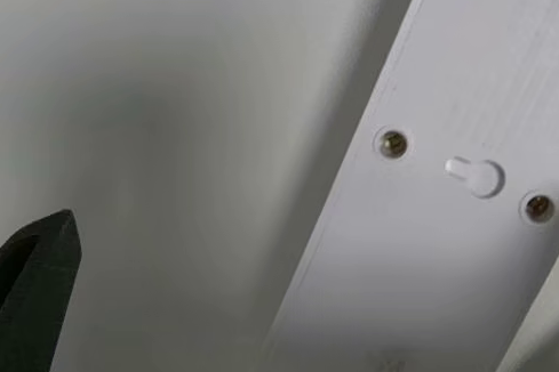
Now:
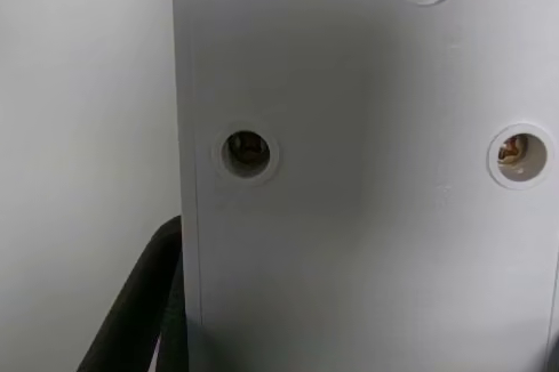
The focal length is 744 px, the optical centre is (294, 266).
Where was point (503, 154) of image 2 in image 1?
moved
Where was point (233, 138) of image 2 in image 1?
moved
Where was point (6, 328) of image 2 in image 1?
out of view
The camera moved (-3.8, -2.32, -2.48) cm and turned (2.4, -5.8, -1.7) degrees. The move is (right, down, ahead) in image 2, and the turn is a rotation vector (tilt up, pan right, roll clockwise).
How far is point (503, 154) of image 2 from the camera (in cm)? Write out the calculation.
Same point in image 1: it moved, so can't triangulate
Depth by eye ≈ 9.8 cm
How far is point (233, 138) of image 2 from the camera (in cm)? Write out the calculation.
Same point in image 1: it moved, so can't triangulate
Depth by eye ≈ 9.8 cm
